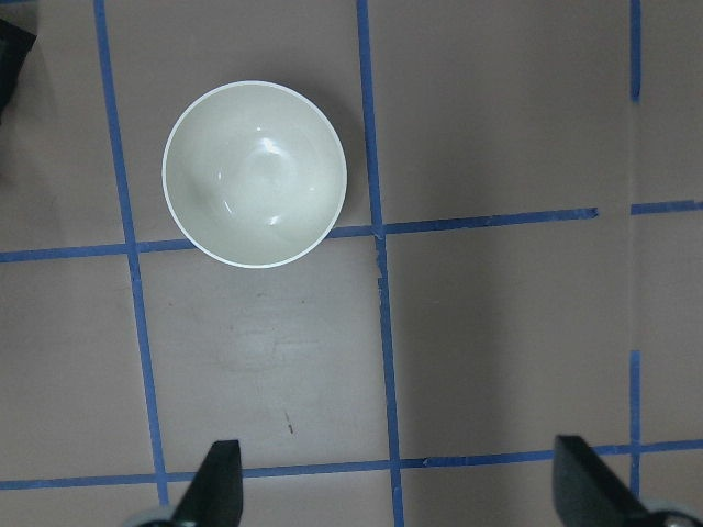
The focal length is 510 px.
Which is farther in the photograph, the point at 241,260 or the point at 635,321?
the point at 635,321

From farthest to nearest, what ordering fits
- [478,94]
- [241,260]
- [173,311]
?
[173,311]
[478,94]
[241,260]

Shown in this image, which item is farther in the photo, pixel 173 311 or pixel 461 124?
pixel 173 311

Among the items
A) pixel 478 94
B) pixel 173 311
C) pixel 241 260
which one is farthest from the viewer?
pixel 173 311

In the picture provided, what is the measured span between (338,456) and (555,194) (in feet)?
1.097

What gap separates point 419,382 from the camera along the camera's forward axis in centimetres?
50.8

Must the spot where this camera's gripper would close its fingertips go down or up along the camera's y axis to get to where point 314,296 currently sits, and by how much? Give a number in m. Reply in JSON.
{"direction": "up", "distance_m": 0.027}

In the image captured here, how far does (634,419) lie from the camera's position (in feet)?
1.661

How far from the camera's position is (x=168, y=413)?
518 millimetres

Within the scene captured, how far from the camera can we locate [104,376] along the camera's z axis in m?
0.514

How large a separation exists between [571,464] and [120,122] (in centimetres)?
48.3

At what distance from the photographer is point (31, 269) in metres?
0.501

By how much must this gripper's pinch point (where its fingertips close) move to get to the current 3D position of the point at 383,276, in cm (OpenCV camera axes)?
(1.6, -4.7, 33.5)

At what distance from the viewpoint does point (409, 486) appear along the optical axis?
0.522 m

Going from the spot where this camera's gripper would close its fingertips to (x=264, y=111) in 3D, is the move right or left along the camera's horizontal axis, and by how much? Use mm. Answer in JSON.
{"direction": "left", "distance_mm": 91}

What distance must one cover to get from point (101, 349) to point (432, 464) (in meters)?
0.353

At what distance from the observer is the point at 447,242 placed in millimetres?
488

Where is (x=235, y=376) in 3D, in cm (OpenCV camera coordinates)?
(-11.9, 11.1, 51.2)

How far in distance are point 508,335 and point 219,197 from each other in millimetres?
311

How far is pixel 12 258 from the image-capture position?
1.639 ft

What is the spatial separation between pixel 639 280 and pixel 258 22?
43.2 cm

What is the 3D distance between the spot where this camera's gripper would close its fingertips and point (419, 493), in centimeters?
40.7

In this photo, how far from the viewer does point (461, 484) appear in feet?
1.708

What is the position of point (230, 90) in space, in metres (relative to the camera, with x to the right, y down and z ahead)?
(-0.101, -0.142, 0.413)

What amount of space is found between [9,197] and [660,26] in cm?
62.9

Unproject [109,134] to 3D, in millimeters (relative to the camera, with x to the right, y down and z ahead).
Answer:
(-232, -124, 482)
